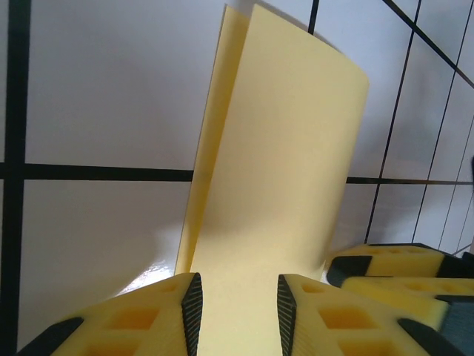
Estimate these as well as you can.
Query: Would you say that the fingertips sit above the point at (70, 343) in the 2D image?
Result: yes
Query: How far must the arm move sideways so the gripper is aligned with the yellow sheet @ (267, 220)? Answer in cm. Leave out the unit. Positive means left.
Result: -1.3
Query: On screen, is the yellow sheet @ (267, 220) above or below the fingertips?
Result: above
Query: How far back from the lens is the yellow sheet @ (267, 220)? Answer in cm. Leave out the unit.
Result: 13.2
